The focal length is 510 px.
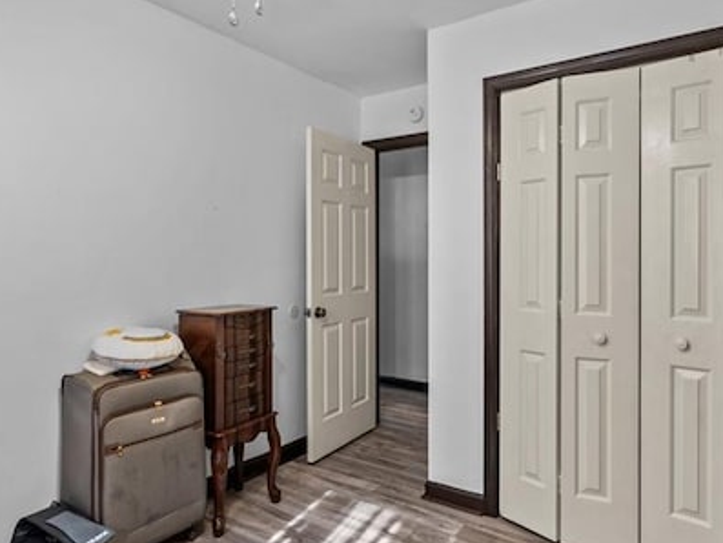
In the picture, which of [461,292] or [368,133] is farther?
[368,133]

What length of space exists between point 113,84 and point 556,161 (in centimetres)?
206

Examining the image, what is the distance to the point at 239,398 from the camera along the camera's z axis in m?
2.59

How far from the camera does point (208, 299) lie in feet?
9.30

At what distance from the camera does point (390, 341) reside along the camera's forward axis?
5.36 m

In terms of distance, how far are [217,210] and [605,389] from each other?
2.17 metres

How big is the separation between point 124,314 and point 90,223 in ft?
1.46

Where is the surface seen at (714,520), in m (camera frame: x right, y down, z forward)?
(1.38, 0.97, 1.94)

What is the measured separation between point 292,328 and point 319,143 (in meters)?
1.20

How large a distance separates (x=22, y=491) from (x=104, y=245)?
1.05m

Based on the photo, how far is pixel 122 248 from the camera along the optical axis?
2431 mm

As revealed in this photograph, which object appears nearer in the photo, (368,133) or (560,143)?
(560,143)

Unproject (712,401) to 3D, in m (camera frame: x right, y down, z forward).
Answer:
(1.38, 0.51, 1.94)

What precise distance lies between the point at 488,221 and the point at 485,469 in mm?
1241

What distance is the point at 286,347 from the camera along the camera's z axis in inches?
130

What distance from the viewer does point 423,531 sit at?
7.94 ft

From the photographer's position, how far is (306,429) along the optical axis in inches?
130

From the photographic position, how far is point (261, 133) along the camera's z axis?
123 inches

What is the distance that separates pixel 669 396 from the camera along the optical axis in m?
2.04

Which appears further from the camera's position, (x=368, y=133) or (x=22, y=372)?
(x=368, y=133)

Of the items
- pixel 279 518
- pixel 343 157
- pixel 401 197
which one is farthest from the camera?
pixel 401 197

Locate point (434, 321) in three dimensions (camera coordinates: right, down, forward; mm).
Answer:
(397, 268, 2728)

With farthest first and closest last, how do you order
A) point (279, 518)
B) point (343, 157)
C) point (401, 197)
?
point (401, 197) > point (343, 157) > point (279, 518)
